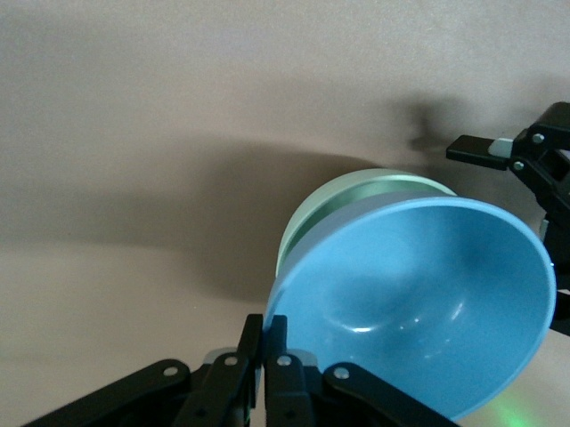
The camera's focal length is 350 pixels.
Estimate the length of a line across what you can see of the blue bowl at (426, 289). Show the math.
Real size ~ 12.2 cm
Edges: (296, 245), (542, 338)
Size in the image = sqrt((542 - 296)**2 + (338 - 245)**2) = 263 px
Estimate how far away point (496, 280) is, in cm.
17.0
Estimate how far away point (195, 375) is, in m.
0.116
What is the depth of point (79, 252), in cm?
24.9
